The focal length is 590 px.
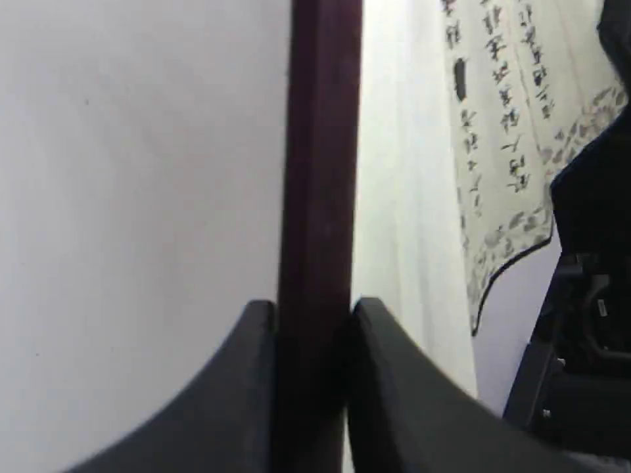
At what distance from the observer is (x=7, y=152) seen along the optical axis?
18.3cm

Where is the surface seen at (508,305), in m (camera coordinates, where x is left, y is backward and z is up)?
(-0.190, -0.595, -0.068)

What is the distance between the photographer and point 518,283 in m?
0.624

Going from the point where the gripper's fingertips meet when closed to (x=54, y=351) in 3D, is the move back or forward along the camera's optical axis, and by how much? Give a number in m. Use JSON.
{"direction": "forward", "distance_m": 0.071}

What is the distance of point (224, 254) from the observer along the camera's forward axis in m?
0.260

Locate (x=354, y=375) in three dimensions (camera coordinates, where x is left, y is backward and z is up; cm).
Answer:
(-0.6, -9.9, -2.3)

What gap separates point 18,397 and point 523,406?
0.503m

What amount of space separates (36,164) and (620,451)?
0.561m

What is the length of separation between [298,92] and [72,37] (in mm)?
137

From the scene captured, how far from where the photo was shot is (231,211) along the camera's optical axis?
265 millimetres

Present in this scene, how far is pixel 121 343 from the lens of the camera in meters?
0.216

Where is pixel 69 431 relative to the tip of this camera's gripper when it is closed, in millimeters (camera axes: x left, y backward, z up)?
(80, -75, -42)

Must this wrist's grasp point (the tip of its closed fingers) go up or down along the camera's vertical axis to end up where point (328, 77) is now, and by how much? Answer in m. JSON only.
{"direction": "up", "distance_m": 0.050}

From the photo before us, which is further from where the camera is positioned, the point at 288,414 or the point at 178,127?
the point at 178,127

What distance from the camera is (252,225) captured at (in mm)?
277

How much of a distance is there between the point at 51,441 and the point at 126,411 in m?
0.029

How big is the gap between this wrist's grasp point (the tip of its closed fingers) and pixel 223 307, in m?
0.140

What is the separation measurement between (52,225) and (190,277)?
0.208ft

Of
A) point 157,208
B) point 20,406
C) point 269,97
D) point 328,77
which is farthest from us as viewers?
point 269,97

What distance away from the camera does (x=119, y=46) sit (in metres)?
0.219

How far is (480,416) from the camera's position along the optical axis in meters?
0.077

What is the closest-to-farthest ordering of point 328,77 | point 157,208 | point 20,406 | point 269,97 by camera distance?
1. point 328,77
2. point 20,406
3. point 157,208
4. point 269,97

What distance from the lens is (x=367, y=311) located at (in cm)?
11.1

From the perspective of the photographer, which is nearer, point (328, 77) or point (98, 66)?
point (328, 77)

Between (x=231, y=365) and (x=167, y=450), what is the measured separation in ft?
0.081

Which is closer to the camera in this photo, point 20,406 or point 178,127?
point 20,406

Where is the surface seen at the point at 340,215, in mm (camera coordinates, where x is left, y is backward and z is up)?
(-4, -104, 4)
